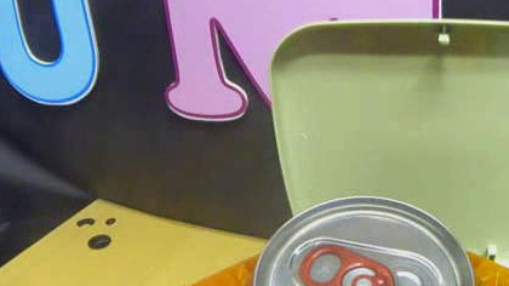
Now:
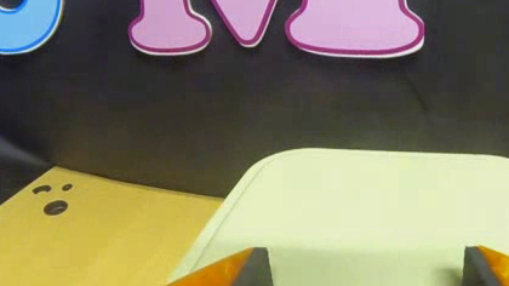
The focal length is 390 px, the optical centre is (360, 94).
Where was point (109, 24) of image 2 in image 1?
[145, 86]
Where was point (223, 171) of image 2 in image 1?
[265, 216]
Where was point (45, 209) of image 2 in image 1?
[89, 242]
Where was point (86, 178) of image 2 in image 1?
[129, 213]
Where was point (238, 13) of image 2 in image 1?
[272, 84]
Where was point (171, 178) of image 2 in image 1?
[213, 222]
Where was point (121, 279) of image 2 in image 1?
out of view
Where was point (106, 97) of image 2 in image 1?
[147, 149]
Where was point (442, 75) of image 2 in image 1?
hidden
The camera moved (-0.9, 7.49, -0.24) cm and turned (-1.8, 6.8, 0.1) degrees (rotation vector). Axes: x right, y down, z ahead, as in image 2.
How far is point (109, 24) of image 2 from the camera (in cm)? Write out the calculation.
Same point in image 1: (145, 86)
Lens distortion: too large to triangulate
Depth by eye ≈ 42.2 cm
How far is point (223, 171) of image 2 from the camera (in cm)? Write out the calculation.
Same point in image 1: (265, 216)
Lens distortion: too large to triangulate
Depth by eye ≈ 56.7 cm
